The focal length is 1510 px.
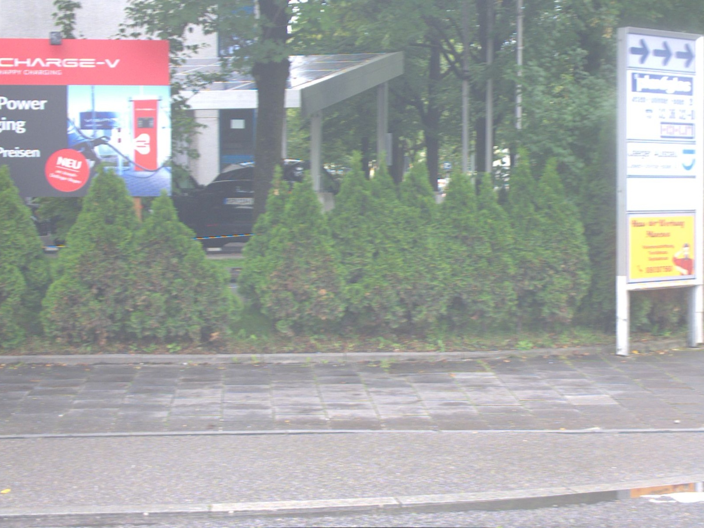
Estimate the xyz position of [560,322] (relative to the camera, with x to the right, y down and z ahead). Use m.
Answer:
(1.84, 0.51, 13.31)

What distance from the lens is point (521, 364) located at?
41.4 feet

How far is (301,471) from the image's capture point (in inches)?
343

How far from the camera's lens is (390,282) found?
1271 cm

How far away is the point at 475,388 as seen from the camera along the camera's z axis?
37.7ft

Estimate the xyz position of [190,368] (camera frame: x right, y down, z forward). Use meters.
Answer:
(-1.32, 0.85, 12.36)

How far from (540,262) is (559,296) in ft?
1.19

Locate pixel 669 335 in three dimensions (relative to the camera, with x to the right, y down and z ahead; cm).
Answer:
(292, 65, 1386)

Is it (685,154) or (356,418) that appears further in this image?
(685,154)

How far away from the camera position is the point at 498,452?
924 centimetres

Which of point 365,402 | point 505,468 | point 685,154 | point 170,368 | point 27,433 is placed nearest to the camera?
point 505,468

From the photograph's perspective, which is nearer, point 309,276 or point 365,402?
point 365,402

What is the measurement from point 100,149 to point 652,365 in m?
5.22

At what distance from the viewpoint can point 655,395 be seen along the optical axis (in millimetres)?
11225

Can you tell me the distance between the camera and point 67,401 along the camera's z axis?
10.8 metres

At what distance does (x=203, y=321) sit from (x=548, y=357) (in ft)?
9.69

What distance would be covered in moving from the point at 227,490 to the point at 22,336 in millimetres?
4813

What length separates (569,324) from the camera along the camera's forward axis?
1339 centimetres

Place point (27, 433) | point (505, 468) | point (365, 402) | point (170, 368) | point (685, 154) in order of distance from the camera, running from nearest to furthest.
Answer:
1. point (505, 468)
2. point (27, 433)
3. point (365, 402)
4. point (170, 368)
5. point (685, 154)

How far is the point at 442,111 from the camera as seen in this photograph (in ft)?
117

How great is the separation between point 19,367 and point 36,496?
4.41m

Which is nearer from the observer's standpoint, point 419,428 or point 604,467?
point 604,467

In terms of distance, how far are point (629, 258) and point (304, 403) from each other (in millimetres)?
3972
